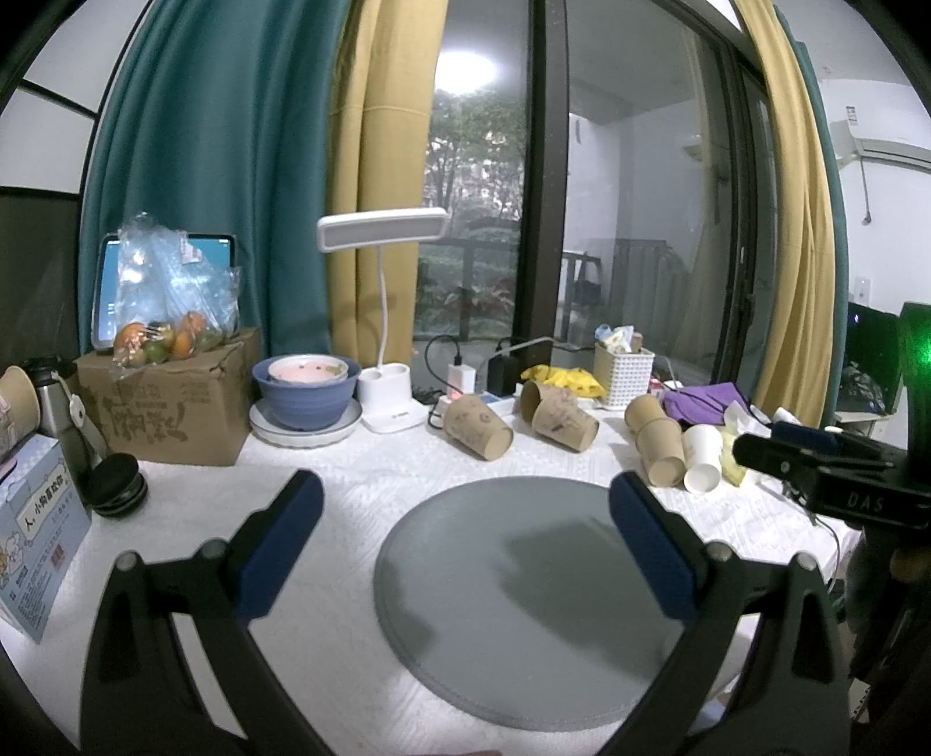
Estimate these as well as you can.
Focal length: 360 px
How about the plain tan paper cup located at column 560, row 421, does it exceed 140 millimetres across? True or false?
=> False
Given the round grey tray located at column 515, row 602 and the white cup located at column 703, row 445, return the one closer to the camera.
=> The round grey tray
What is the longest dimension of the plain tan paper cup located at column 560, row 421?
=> ~98 millimetres
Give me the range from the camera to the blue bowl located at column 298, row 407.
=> ~443 millimetres
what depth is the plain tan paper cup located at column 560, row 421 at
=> ~510 millimetres
